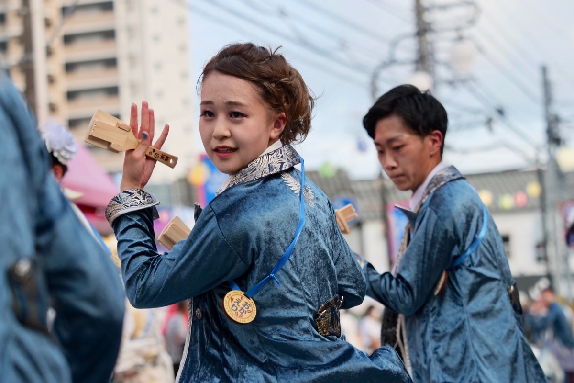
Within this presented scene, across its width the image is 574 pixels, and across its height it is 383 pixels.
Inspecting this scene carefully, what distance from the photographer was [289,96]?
2348mm

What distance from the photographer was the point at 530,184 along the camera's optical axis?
1597 inches

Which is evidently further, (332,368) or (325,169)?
(325,169)

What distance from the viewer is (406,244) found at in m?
3.10

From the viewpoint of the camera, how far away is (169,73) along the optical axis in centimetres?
6538

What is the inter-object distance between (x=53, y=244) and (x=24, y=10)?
10.9 metres

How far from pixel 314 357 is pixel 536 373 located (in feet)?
4.27

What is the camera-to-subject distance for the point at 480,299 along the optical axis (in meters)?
2.84

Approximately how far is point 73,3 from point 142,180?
9371 millimetres

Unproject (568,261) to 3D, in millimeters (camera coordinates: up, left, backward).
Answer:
(-1877, -7529, -19500)

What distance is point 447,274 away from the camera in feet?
9.48

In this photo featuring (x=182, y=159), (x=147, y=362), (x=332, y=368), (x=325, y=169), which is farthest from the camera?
(x=182, y=159)

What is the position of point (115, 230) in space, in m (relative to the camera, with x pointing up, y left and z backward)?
(-0.12, 0.52, -2.21)

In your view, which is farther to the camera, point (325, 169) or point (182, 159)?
point (182, 159)

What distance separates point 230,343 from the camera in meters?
2.05

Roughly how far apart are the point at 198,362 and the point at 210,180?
12106 mm

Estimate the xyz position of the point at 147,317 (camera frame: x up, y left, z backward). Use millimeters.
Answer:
(-929, 1031, -5363)

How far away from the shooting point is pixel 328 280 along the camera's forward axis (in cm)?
220

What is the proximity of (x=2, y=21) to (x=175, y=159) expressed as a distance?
6861 cm

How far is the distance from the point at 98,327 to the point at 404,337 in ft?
6.96

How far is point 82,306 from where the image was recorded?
1101 mm

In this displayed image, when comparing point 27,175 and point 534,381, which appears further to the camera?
point 534,381

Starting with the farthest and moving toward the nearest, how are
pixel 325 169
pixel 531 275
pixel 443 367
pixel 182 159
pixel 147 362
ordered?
pixel 182 159 → pixel 531 275 → pixel 325 169 → pixel 147 362 → pixel 443 367
